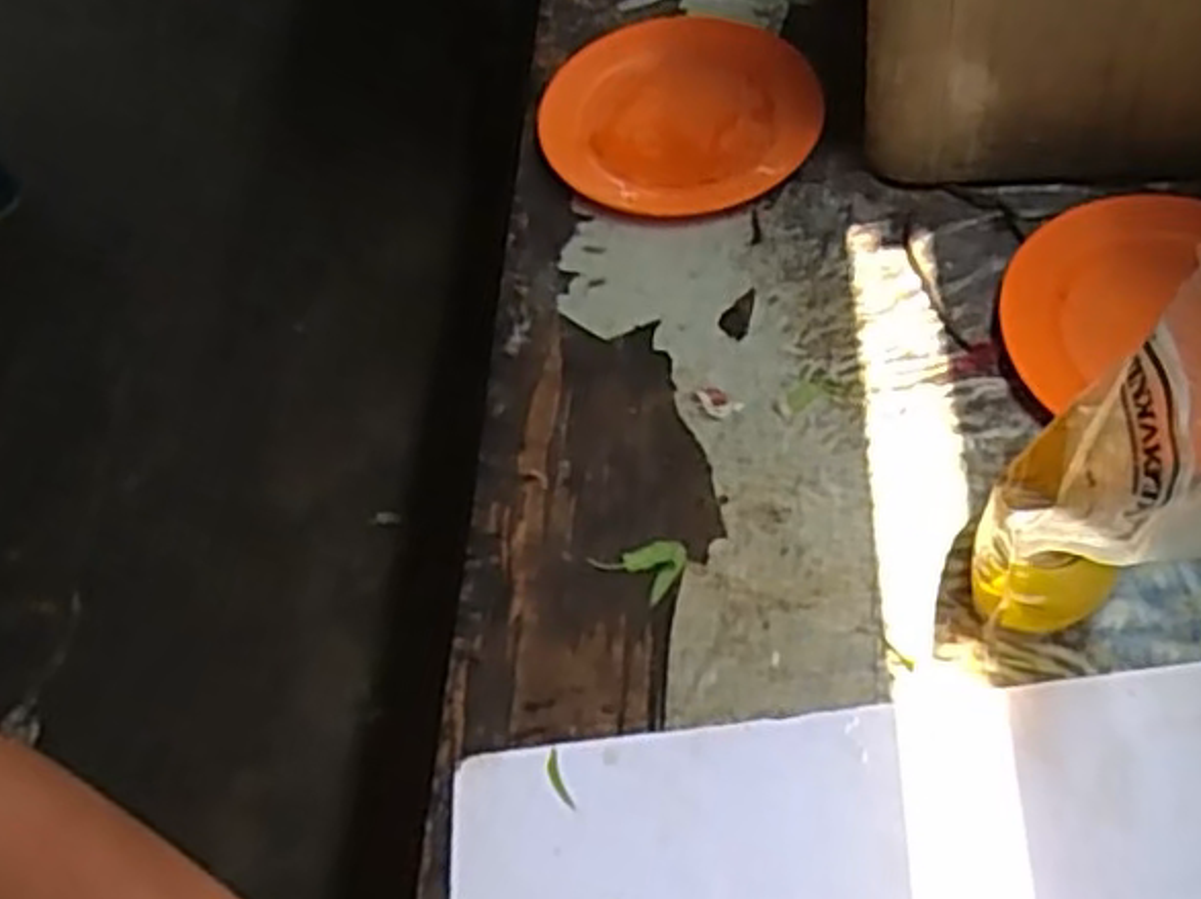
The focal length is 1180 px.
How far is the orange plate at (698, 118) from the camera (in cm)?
92.7
